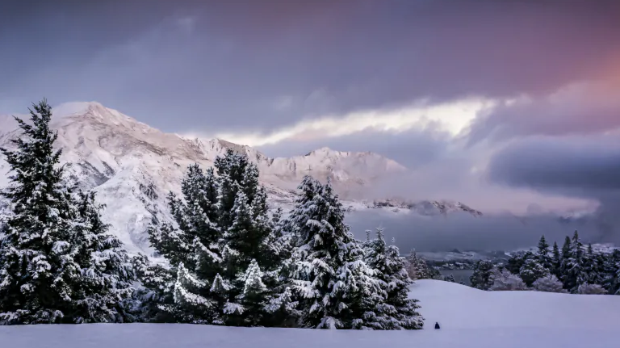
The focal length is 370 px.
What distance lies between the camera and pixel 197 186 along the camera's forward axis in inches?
758

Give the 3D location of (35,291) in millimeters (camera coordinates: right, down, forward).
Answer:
(-10628, 4543, 14229)

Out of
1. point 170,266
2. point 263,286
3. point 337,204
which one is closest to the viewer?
point 263,286

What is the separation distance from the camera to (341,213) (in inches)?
677

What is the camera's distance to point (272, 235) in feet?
55.5

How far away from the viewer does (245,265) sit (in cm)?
1687

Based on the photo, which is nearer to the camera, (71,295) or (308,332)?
(308,332)

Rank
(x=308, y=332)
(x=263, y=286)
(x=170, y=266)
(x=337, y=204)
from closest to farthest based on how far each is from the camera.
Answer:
(x=308, y=332), (x=263, y=286), (x=337, y=204), (x=170, y=266)

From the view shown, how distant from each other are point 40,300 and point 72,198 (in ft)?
14.1

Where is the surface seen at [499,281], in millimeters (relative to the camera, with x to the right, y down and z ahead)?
(34991, 19892, 69621)

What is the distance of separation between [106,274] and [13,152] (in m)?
7.10

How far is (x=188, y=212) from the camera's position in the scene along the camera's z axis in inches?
727

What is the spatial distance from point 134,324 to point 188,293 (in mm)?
3564

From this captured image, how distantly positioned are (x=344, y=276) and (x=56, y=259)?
11.7 metres

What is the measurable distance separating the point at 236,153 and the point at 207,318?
8.11 metres

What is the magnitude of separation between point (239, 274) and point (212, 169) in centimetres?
614

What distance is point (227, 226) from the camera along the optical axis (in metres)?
17.4

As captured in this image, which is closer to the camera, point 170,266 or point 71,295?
point 71,295

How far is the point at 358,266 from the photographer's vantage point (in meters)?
16.0

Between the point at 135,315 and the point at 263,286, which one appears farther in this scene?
the point at 135,315

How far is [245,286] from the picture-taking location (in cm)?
1434

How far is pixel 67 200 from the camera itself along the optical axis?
15.3 meters

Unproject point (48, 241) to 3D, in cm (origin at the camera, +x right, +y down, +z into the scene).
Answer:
(-1024, 265, 1434)
